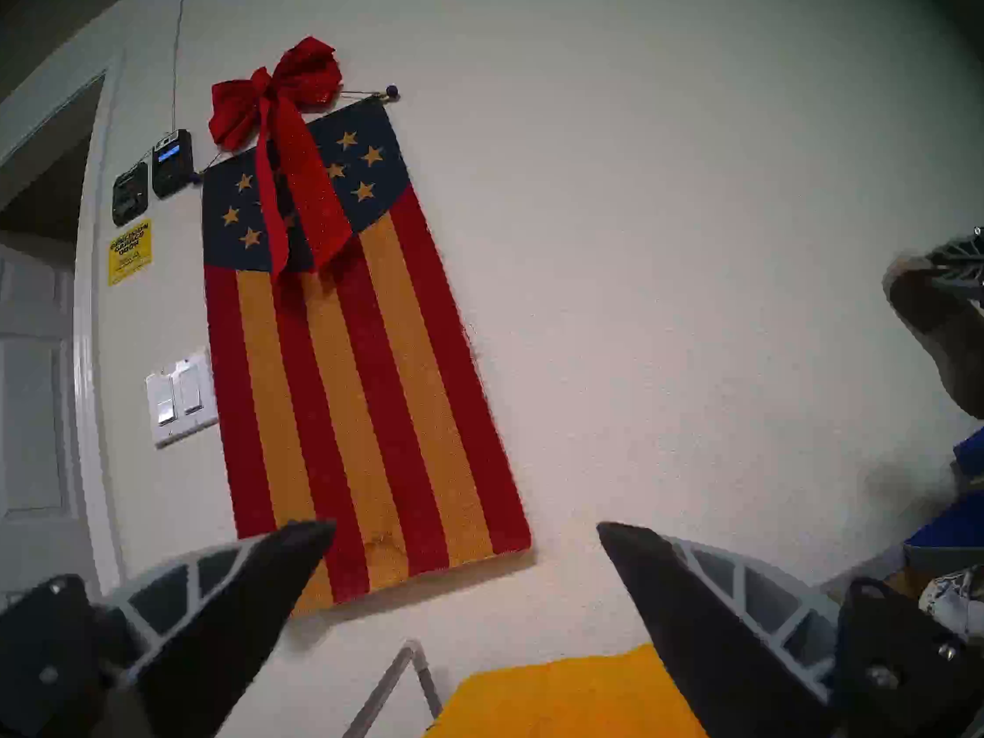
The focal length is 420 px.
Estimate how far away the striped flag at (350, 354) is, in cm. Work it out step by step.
Real span ≈ 33.3 cm
Endpoints: (217, 399), (459, 319)
Apparent span = √((459 - 217)² + (399 - 319)²) = 255 px
Distance from the camera = focal length × real span / apparent span = 420 × 33.3 / 255 = 54.8 cm
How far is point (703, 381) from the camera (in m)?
0.48
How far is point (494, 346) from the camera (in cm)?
52.4
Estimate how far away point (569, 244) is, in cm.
53.8
